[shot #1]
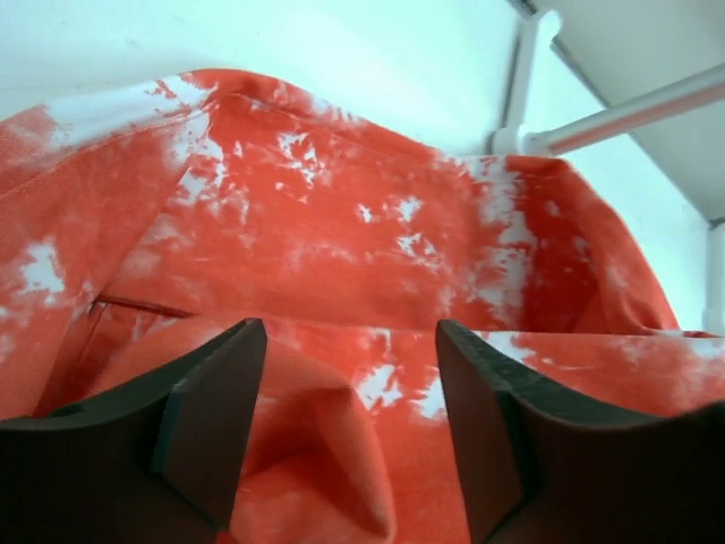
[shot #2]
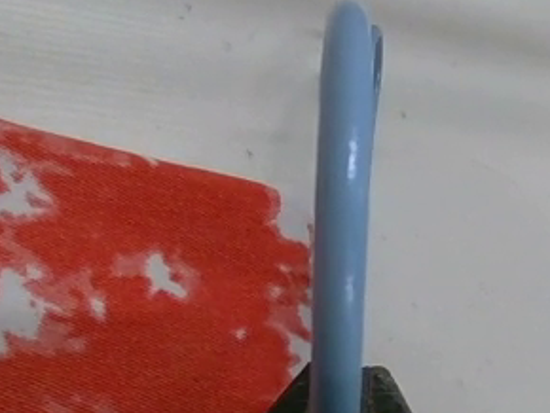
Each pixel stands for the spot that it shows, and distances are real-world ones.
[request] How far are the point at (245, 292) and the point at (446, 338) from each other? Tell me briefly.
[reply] I get 13.1 centimetres.
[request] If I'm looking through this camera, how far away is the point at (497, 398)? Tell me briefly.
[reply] Its depth is about 29.4 centimetres.
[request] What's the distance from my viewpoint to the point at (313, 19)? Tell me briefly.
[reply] That's 32.3 centimetres.
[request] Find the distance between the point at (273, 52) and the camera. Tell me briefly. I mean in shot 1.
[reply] Approximately 29.6 centimetres.
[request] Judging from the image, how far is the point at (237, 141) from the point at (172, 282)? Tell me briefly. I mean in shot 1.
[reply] 9.3 centimetres or so.
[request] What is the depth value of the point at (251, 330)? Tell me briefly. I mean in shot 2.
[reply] Around 18.9 centimetres.
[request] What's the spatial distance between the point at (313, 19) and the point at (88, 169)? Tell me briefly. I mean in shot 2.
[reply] They're about 16.4 centimetres apart.
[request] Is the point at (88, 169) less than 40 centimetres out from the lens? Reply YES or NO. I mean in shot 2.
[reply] YES
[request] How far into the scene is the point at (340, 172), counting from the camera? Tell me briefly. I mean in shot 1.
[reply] Estimated at 30.5 centimetres.
